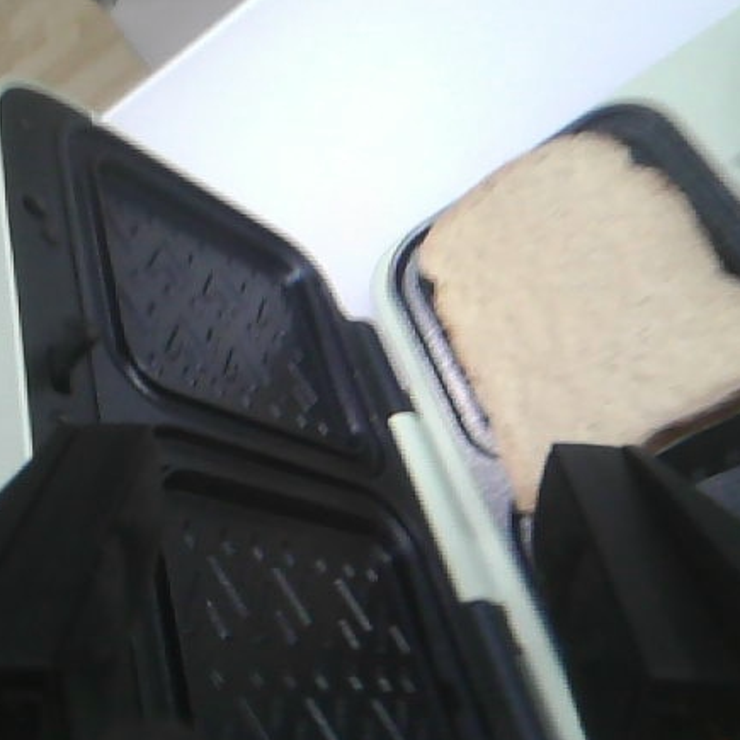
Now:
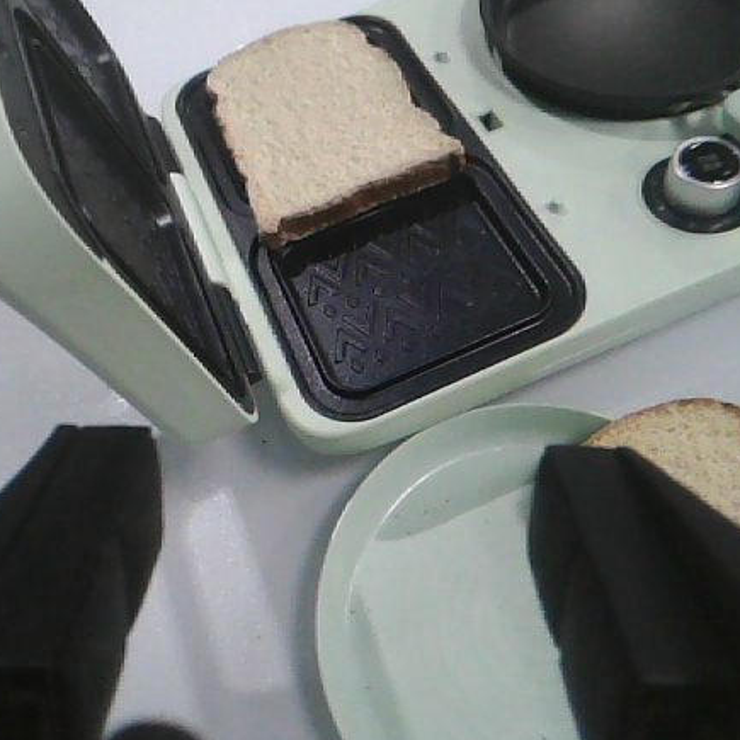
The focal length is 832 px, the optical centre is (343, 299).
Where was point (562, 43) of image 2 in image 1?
out of view
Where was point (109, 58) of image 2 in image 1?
[301, 273]
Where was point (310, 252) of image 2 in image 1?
hidden
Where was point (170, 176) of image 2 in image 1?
[392, 425]
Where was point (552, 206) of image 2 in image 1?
out of view
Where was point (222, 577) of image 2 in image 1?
out of view
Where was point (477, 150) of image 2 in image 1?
out of view
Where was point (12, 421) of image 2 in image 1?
hidden
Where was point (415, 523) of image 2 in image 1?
out of view
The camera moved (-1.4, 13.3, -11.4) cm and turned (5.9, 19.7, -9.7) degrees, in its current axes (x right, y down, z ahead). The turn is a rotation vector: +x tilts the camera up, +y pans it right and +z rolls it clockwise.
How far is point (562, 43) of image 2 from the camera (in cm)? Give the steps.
In image 1: out of view, so can't triangulate
Estimated depth ≈ 46.7 cm
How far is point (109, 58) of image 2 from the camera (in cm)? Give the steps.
In image 1: (301, 273)
Lens distortion: small
Corrected for the turn = (301, 273) rotated by (-5.9, -19.7, 9.7) degrees = (-4, 328)
Shift in y = 328 - 58 = 270 px
Pixels from centre = 328 - 299 = 29 px
Depth = (focal length * move down - pixels from centre * move ahead) / shift = (832 * 13.3 - 29 * (-11.4)) / 270 = (11065.6 - (-330.6)) / 270 = 11396.2 / 270 = 42.2 cm
